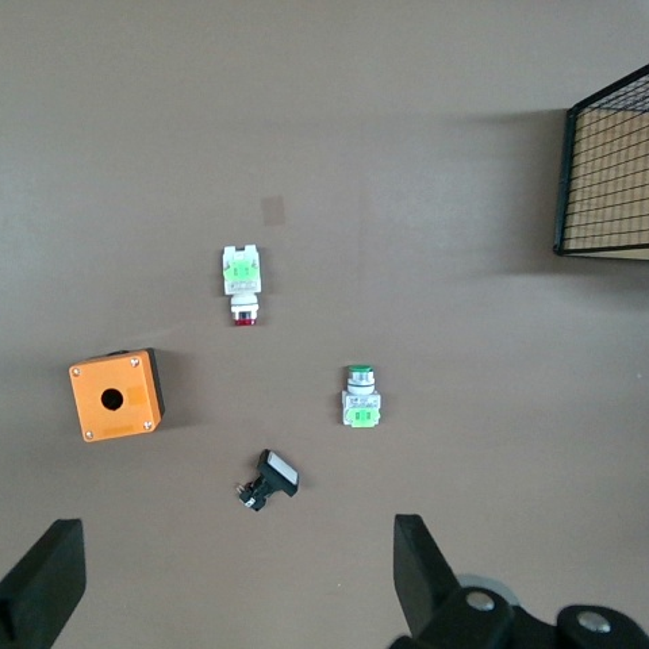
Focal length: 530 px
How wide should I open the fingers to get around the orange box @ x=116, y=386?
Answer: 8.1 cm
